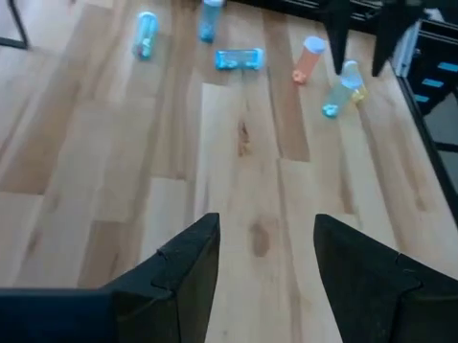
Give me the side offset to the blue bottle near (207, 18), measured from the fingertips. Left: 6.0 cm
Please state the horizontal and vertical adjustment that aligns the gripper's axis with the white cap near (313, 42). Right: 7.6 cm; up: 7.9 cm
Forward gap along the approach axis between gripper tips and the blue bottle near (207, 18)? Approx. 35.6 cm
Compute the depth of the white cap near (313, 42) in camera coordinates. Approx. 38.8 cm
